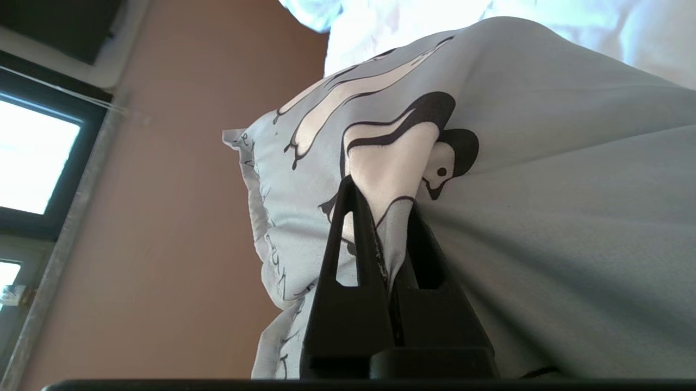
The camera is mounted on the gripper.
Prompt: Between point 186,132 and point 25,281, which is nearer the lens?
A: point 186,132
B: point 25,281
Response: B: point 25,281

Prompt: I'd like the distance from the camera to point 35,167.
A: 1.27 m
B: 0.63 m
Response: A: 1.27 m

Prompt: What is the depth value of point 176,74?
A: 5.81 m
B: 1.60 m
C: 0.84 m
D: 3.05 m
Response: B: 1.60 m

